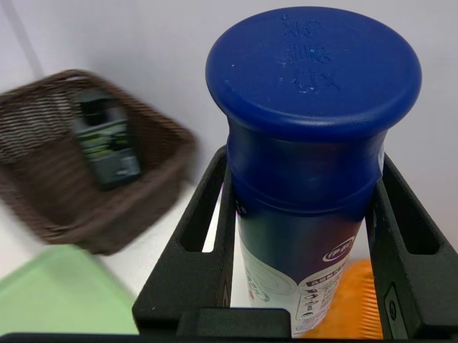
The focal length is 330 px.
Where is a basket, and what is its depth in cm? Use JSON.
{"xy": [11, 137], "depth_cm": 47.5}
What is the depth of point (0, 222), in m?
0.426
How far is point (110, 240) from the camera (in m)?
0.373
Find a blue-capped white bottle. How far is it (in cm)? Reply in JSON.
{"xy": [313, 70], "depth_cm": 7.4}
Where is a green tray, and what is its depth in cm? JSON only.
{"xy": [60, 295], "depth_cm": 35.7}
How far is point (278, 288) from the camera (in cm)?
11.7
